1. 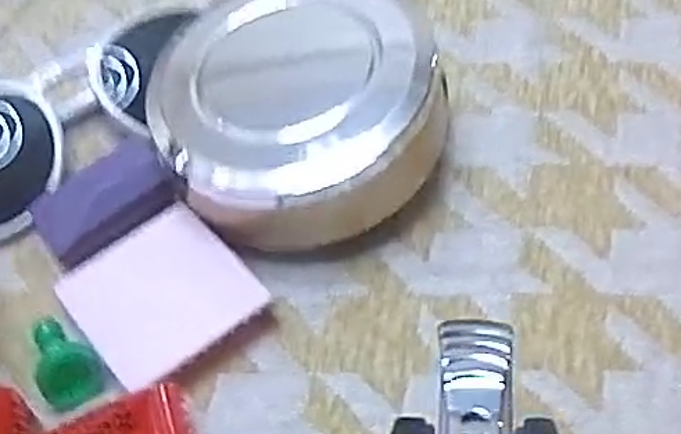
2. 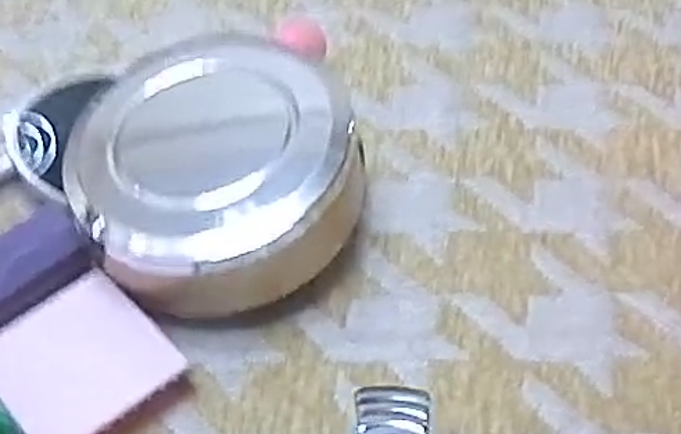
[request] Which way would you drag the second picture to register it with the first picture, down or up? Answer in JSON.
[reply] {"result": "up"}
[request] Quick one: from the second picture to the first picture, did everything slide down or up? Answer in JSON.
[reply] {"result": "up"}
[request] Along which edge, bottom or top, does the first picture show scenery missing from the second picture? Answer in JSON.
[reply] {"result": "bottom"}
